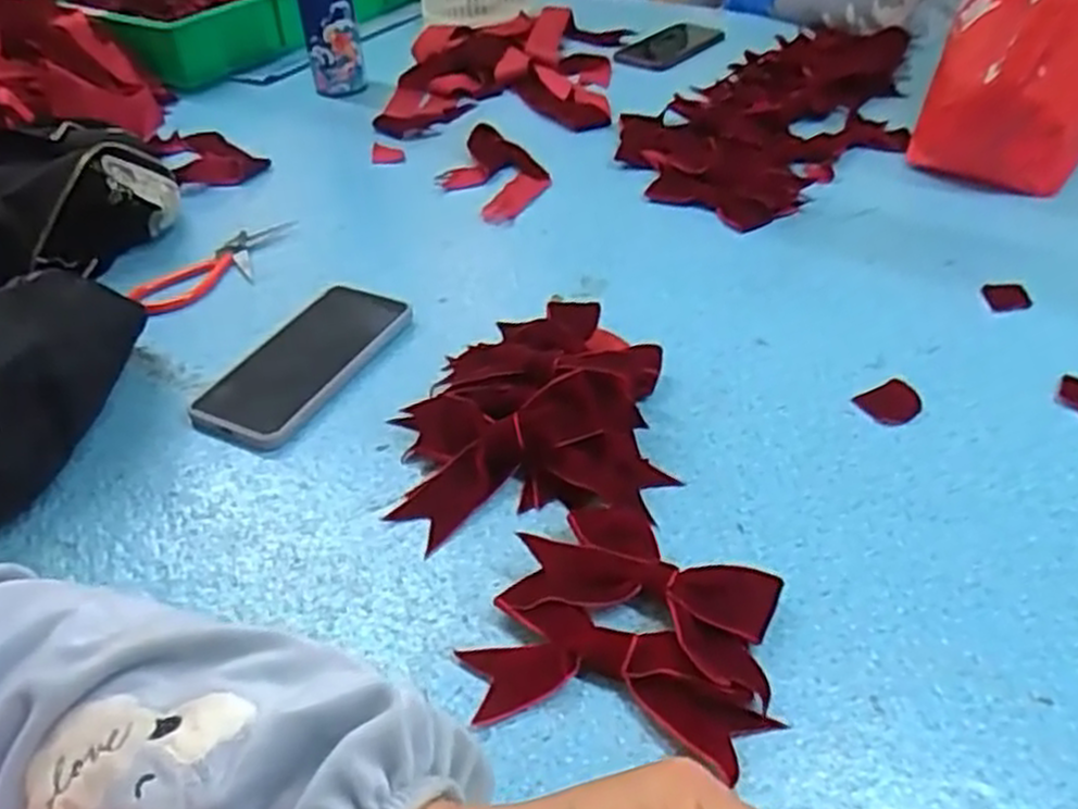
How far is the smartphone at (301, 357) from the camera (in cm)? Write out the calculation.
Opposite edges: (221, 436), (387, 296)
Physical size across the line of sight ≈ 15.5 cm
Apparent size = √((387 - 221)² + (436 - 296)²) = 217 px
Focal length ≈ 840 px
Depth = focal length · physical size / apparent size = 840 · 15.5 / 217 = 60.0 cm
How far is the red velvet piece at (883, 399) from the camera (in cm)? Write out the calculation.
Opposite edges: (867, 415), (917, 392)
Physical size across the line of sight ≈ 3.6 cm
Apparent size = √((917 - 867)² + (415 - 392)²) = 55 px
Depth = focal length · physical size / apparent size = 840 · 3.6 / 55 = 55.0 cm
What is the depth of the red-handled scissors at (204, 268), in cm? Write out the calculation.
Opposite edges: (140, 303), (295, 222)
Physical size across the line of sight ≈ 14.9 cm
Apparent size = √((295 - 140)² + (303 - 222)²) = 175 px
Depth = focal length · physical size / apparent size = 840 · 14.9 / 175 = 71.5 cm
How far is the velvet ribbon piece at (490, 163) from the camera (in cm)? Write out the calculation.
Opposite edges: (469, 133), (545, 190)
Physical size across the line of sight ≈ 9.2 cm
Apparent size = √((545 - 469)² + (190 - 133)²) = 95 px
Depth = focal length · physical size / apparent size = 840 · 9.2 / 95 = 81.3 cm
